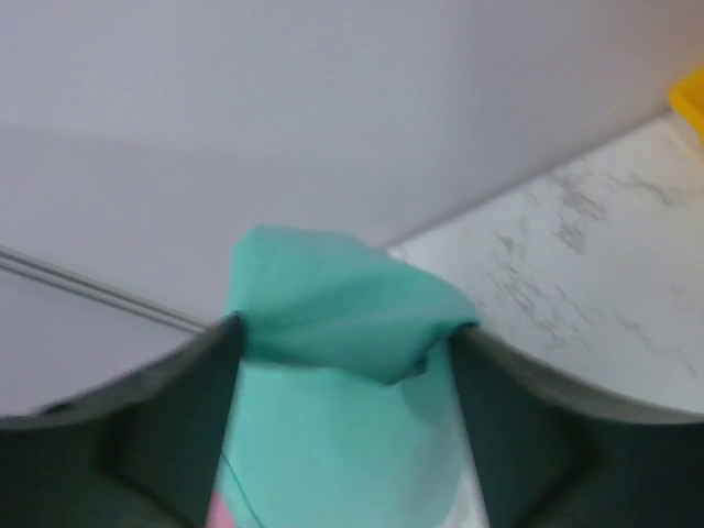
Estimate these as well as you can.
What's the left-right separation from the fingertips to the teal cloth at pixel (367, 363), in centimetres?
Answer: 0.8 centimeters to the right.
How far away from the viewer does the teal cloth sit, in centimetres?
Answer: Approximately 13.9 centimeters.
